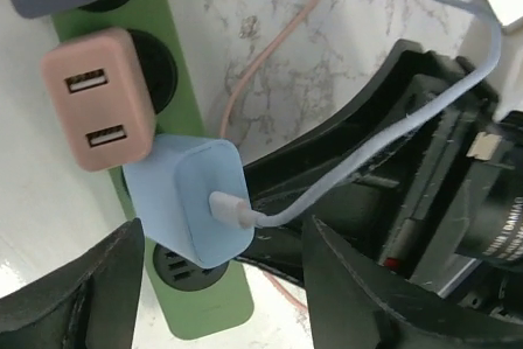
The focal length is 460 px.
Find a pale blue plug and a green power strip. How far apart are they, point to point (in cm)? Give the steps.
Pale blue plug: pixel (172, 183), depth ~ 15.1 cm
Green power strip: pixel (218, 307), depth ~ 23.8 cm
Gap in the image plane ~ 6.7 cm
Depth gap = 23.8 - 15.1 = 8.7 cm
Distance = sqrt(gap in the image plane**2 + depth gap**2) = sqrt(6.7**2 + 8.7**2) = 11.0 cm
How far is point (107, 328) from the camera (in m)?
0.102
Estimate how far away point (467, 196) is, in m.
0.162
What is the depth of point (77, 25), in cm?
17.5
